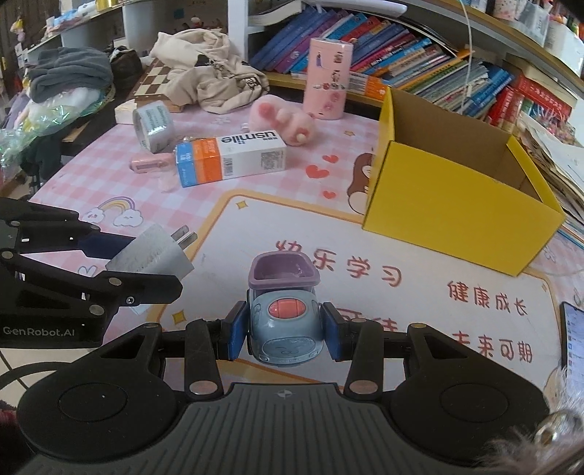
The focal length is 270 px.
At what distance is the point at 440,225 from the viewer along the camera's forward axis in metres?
0.262

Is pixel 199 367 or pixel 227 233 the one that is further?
pixel 227 233

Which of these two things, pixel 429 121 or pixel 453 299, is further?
pixel 429 121

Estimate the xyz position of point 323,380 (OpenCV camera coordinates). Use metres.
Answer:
(0.034, 0.111, 0.200)

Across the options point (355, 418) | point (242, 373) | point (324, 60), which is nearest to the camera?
point (355, 418)

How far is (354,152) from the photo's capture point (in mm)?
425

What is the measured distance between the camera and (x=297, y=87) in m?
0.551

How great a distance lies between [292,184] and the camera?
0.356 metres

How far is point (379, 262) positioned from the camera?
0.915ft

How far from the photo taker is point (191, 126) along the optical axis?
0.466 m

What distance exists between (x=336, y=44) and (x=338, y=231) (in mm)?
351

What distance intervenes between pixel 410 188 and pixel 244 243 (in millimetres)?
180

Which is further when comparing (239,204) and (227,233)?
(239,204)

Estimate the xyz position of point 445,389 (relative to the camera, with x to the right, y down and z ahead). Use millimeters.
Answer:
(38, 34, 48)

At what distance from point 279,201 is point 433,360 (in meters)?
0.286

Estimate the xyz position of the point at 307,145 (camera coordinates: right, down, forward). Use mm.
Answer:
(41, -160, 428)

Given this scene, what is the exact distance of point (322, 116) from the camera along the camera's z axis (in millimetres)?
497

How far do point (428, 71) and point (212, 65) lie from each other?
0.479 metres

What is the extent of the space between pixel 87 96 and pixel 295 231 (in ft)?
1.861

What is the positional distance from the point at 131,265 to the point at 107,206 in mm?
227

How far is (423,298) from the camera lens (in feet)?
0.827

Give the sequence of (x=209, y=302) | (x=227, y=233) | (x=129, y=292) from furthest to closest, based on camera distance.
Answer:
(x=227, y=233), (x=209, y=302), (x=129, y=292)

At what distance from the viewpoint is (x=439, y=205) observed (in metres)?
0.245
